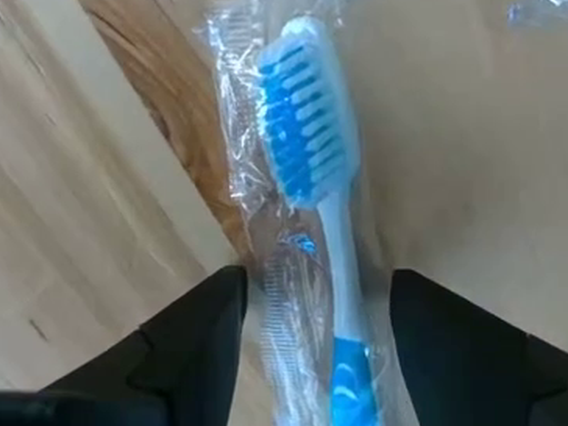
Determine whether pixel [223, 116] is positioned at a distance of less than 4.6 inches from the camera. Answer yes or no.
yes
Find the distance between pixel [242, 119] and the camera. In inches, please.
Seen from the camera, pixel [242, 119] lies at a depth of 3.5 inches.
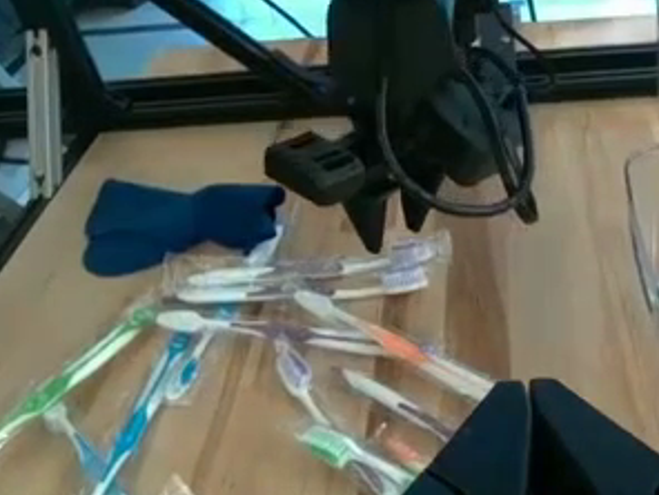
Determine whether pixel [123, 170] is positioned at a distance of less than 44 inches from the camera. Answer yes or no.
yes
Find the distance between pixel [537, 83] and the camera. In inches, please.
Seen from the camera, pixel [537, 83] lies at a depth of 26.6 inches.
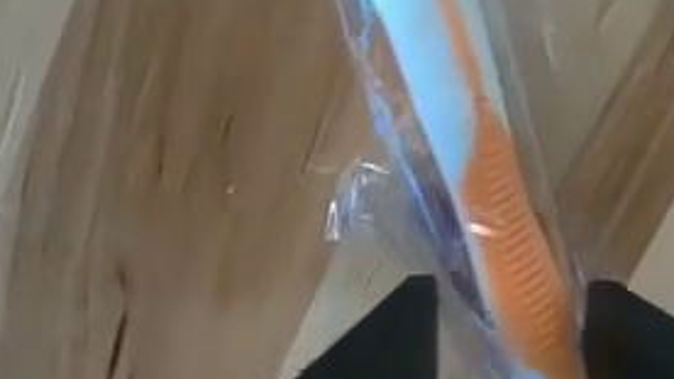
Determine whether pixel [584, 221] is positioned at a distance of less than 2 inches from the camera. Answer yes or no.
no
Find the distance between pixel [384, 218] and the camera. In inches, please.
Seen from the camera, pixel [384, 218] lies at a depth of 4.2 inches.
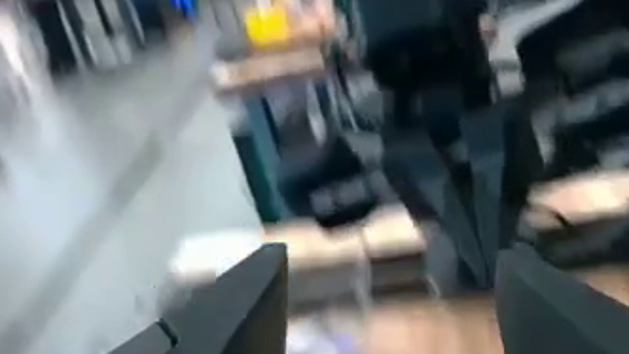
Determine whether pixel [61, 27] is positioned at a distance of less than 400 inches from the camera. Answer yes or no.
yes
Find the distance between pixel [143, 337] and the camera. In inches, please.
Seen from the camera, pixel [143, 337] lies at a depth of 2.9 inches.
